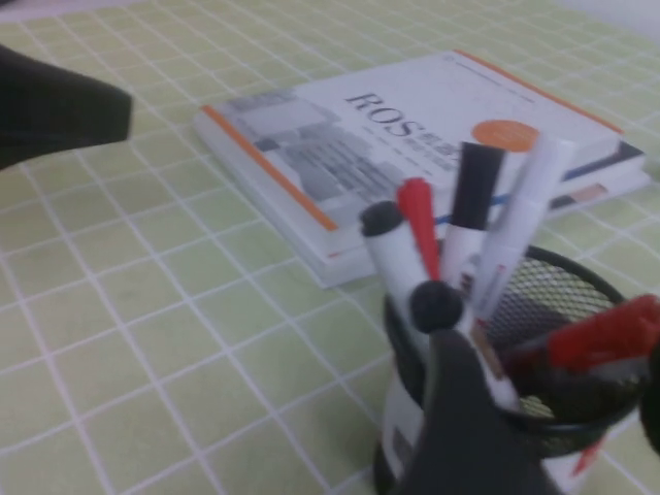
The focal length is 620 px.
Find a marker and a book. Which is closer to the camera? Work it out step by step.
Marker: at (482, 160), depth: about 22.5 cm
Book: at (317, 150), depth: about 44.0 cm
Depths: 22.5 < 44.0
Answer: marker
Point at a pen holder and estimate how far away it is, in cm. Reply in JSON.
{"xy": [553, 437], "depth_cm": 18.5}
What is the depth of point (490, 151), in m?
0.22
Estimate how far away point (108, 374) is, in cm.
32.0
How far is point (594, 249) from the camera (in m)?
0.42
